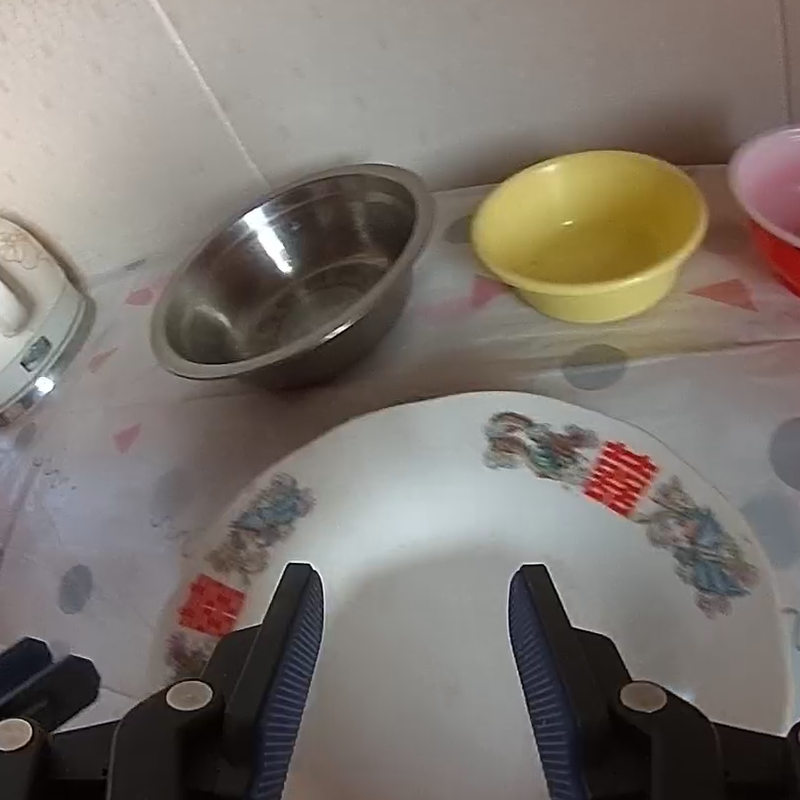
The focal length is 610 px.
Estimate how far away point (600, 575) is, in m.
0.189
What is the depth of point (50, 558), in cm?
32.1
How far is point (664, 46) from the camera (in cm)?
31.2
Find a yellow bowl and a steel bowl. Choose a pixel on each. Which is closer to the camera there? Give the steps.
Yellow bowl: at (596, 232), depth ≈ 31.8 cm
Steel bowl: at (298, 286), depth ≈ 39.0 cm
Compare the depths: 31.8 < 39.0
Closer: yellow bowl
